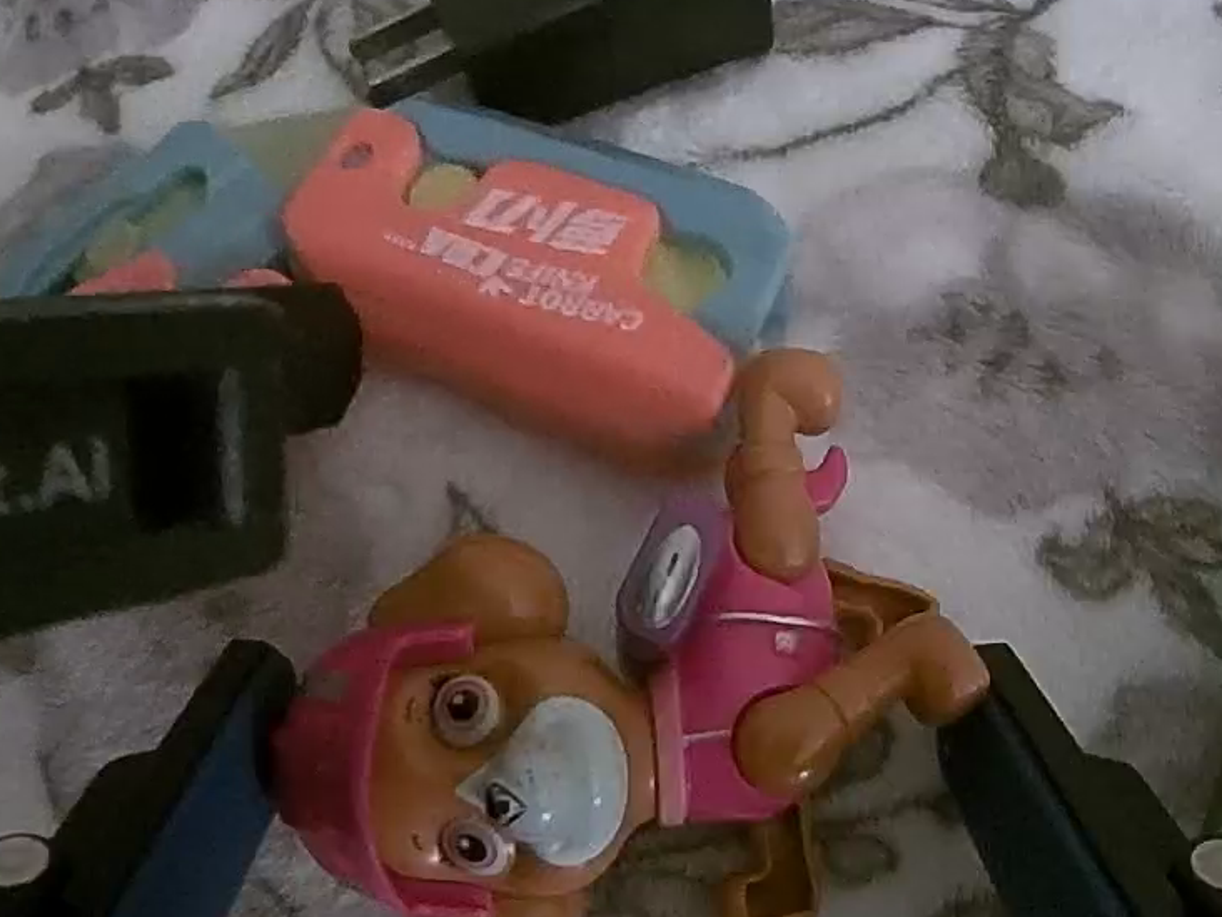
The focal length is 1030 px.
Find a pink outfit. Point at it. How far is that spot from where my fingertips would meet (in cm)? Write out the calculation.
Where the fingertips would meet: at (616, 659), depth ≈ 12.9 cm
Pink outfit: at (723, 635), depth ≈ 10.8 cm
Ahead = object depth − fingertip depth = 10.8 − 12.9 = -2.1 cm
Right of the fingertips ≈ 1.1 cm
Down from the fingertips ≈ -0.9 cm
Straight-line distance = √(ahead² + right² + down²) = √((-2.1)² + 1.1² + (-0.9)²) = 2.5 cm
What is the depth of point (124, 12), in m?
0.202
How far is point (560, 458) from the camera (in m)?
0.145
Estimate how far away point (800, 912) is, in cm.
10.8
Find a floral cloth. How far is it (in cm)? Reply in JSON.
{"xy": [1206, 10], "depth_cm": 15.9}
